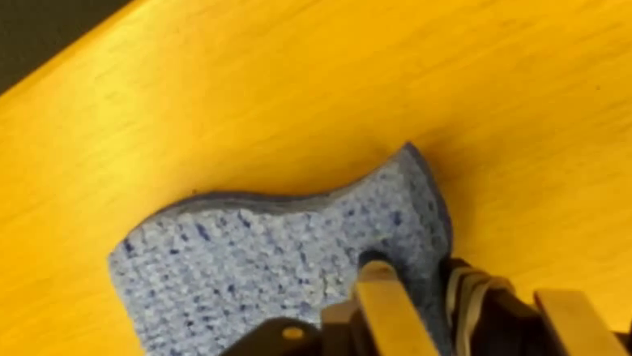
Along the camera's optical axis, how much farther is the sponge @ [227, 280] than the spot at [458, 330]? Measure in m.
0.039 m.
Depth-wise, the spot at [488, 280] or the spot at [514, 109]: which comes first?
The spot at [488, 280].
Q: distance between the spot at [323, 284] and the sponge @ [227, 280]? Measure in m.
0.032 m.
Depth reading at the spot at [128, 20]? Measure in m.
0.189 m.
What's the straight distance from the spot at [458, 330] over to the spot at [103, 104]? Measure in m.
0.134 m.
Ranking the spot at [323, 284] and the spot at [19, 163] by distance from the camera, which comes out farther?
The spot at [19, 163].
